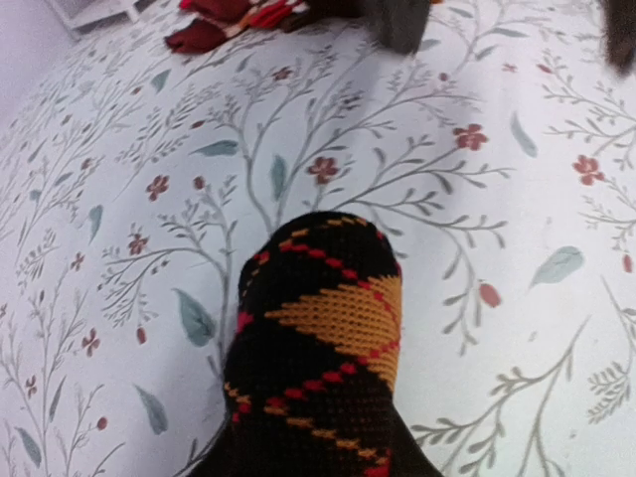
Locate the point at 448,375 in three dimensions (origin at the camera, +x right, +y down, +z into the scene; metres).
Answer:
(0.046, 0.049, 0.105)

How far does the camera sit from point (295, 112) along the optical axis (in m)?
0.180

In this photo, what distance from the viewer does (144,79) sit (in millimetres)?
251

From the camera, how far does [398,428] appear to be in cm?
6.4

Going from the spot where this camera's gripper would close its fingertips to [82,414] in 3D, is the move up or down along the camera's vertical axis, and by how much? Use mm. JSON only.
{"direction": "down", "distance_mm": 38}

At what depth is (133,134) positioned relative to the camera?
0.212 metres

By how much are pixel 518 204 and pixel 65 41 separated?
2.216 feet

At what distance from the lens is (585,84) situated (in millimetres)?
148

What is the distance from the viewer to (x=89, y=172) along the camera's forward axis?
20.6 centimetres

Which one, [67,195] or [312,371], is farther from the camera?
[67,195]

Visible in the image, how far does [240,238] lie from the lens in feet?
0.490

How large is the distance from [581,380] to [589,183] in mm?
89

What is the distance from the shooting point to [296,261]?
7.4 cm

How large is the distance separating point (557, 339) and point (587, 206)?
0.208 feet

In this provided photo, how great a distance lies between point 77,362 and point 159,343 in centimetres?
5.9

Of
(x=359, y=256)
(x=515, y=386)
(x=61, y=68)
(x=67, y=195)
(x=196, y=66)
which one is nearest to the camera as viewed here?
(x=359, y=256)

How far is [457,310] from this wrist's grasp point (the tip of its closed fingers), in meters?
0.061

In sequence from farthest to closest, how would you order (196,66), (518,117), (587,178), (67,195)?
1. (196,66)
2. (67,195)
3. (518,117)
4. (587,178)

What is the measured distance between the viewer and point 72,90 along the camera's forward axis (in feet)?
0.982

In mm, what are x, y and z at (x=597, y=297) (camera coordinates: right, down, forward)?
(112, 25, 101)

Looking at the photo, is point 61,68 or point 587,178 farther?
point 61,68

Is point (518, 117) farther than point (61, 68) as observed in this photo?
No

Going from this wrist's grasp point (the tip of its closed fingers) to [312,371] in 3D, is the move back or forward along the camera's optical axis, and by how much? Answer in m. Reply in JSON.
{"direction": "back", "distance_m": 0.032}

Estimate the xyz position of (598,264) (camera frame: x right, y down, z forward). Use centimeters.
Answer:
(11.7, 1.3, 10.6)

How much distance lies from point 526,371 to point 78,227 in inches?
9.81

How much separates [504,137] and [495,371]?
10.8 cm

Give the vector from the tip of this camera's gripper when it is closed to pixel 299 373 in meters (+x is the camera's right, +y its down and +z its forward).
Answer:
(-0.003, -0.025, -0.032)
